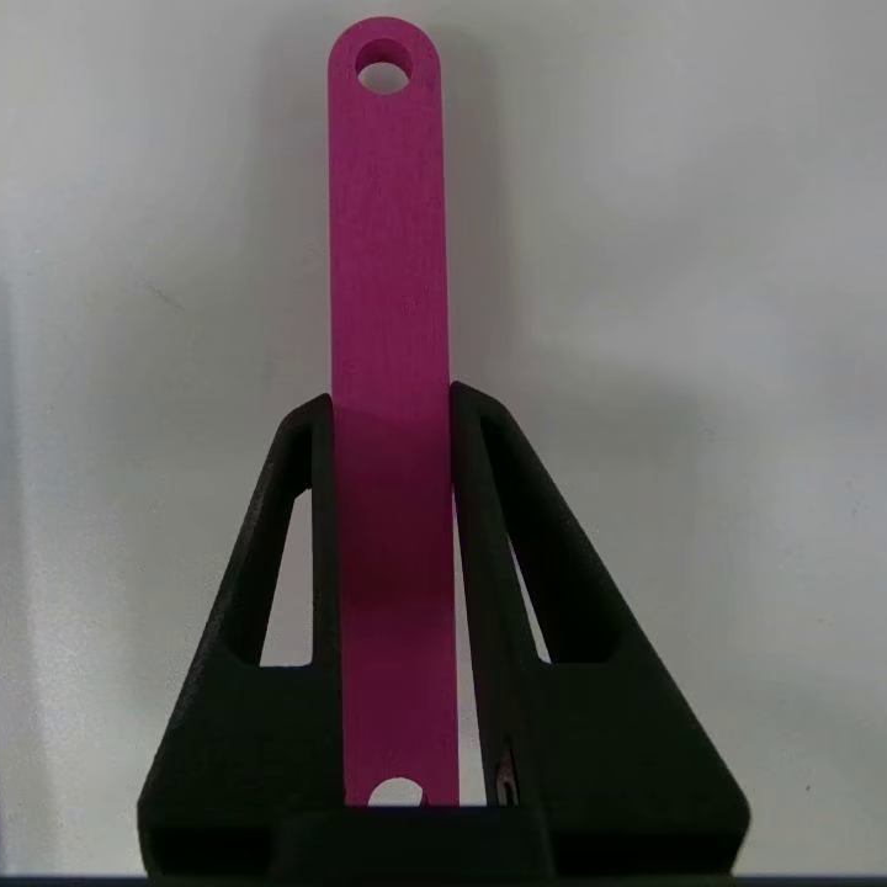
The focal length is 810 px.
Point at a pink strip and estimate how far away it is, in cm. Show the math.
Pixel: (387, 245)
Endpoints: (333, 412), (449, 410)
Apparent size = √((449 - 333)² + (412 - 410)²) = 116 px
Actual size ≈ 1.8 cm
Distance = focal length × actual size / apparent size = 810 × 1.8 / 116 = 12.6 cm
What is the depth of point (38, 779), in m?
0.143
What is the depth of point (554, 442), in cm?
13.9
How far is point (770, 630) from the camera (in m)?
0.139
